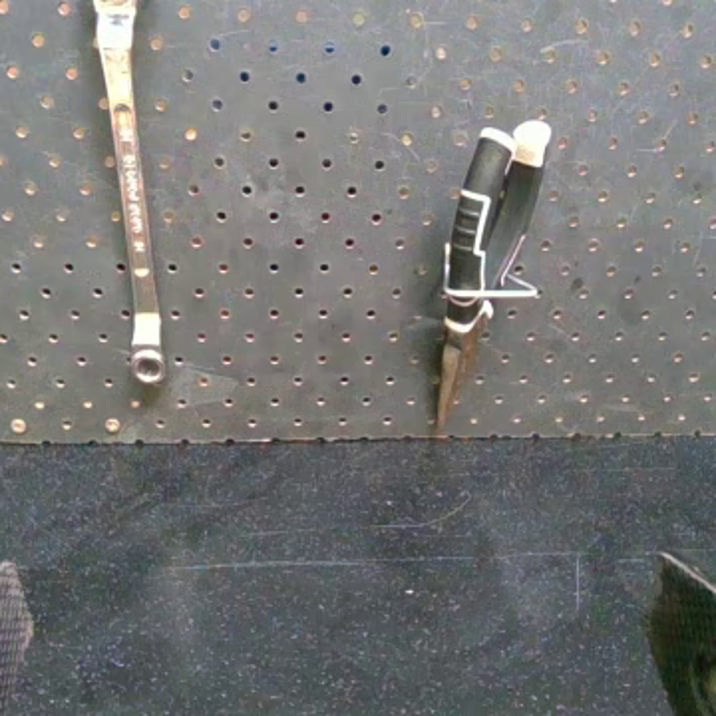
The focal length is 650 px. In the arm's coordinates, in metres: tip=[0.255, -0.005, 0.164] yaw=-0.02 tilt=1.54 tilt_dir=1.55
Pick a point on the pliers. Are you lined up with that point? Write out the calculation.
Pliers: at (484, 261)
Spot straight below the gripper: below the image
Offset right in the image ≈ 0.068 m
Offset up in the image ≈ 0.242 m
Image right, in the arm's axes = (cos(yaw), sin(yaw)) = (cos(-0.02), sin(-0.02)) = (1.000, -0.020)
Image up, in the arm's axes = (-sin(yaw), cos(yaw)) = (0.020, 1.000)
Move = offset right * image right + offset up * image up = 0.068 * (1.000, -0.020) + 0.242 * (0.020, 1.000) = (0.073, 0.241) m
New position = tip + move = (0.255, -0.005) + (0.073, 0.241) = (0.328, 0.236) m
Distance to move = sqrt(0.073^2 + 0.241^2) = 0.252 m
Lined up (within 0.02 m)? 0.252 >= 0.02, so no
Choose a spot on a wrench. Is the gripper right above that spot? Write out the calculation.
Wrench: at (138, 199)
Spot straight below the gripper: below the image
Offset right in the image ≈ -0.101 m
Offset up in the image ≈ 0.230 m
Image right, in the arm's axes = (cos(yaw), sin(yaw)) = (cos(-0.02), sin(-0.02)) = (1.000, -0.020)
Image up, in the arm's axes = (-sin(yaw), cos(yaw)) = (0.020, 1.000)
Move = offset right * image right + offset up * image up = -0.101 * (1.000, -0.020) + 0.230 * (0.020, 1.000) = (-0.096, 0.232) m
New position = tip + move = (0.255, -0.005) + (-0.096, 0.232) = (0.159, 0.227) m
Distance to move = sqrt((-0.096)^2 + 0.232^2) = 0.251 m
Lined up (within 0.02 m)? 0.251 >= 0.02, so no
